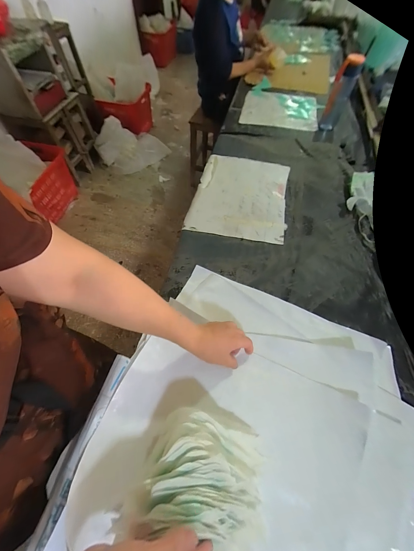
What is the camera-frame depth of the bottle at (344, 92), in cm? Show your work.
Edge pixels: (357, 52), (321, 131)
Real span across the line of sight: about 31.7 cm
Span in pixels = sqrt((357 - 321)^2 + (131 - 52)^2) = 87 px
Focal length: about 220 px
Distance = focal length * real span / span in pixels = 220 * 31.7 / 87 = 80.2 cm
